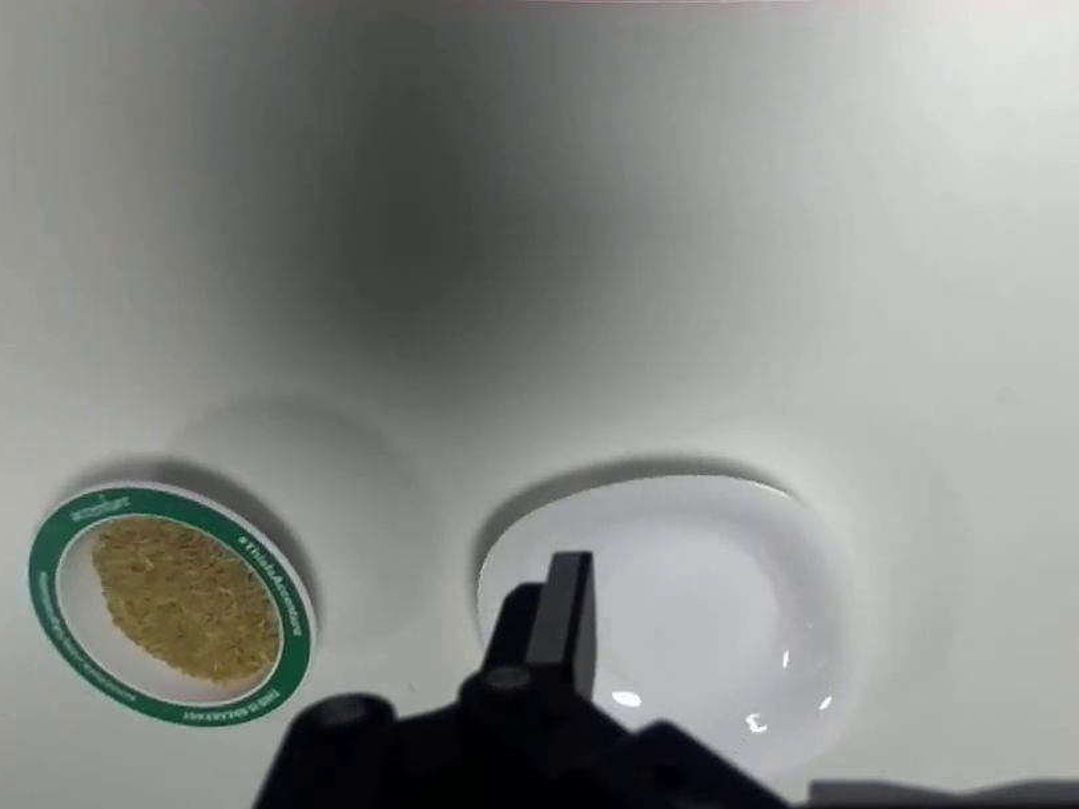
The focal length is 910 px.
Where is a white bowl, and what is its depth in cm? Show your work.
Location: (181, 700)
Edge pixels: (34, 541), (308, 666)
Size in pixels = sqrt((308 - 34)^2 + (666 - 541)^2) = 301 px
Physical size: about 16.0 cm
Distance = focal length * physical size / size in pixels = 910 * 16.0 / 301 = 48.4 cm
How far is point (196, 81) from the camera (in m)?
0.431
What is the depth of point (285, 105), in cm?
43.2
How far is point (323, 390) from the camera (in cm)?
49.3
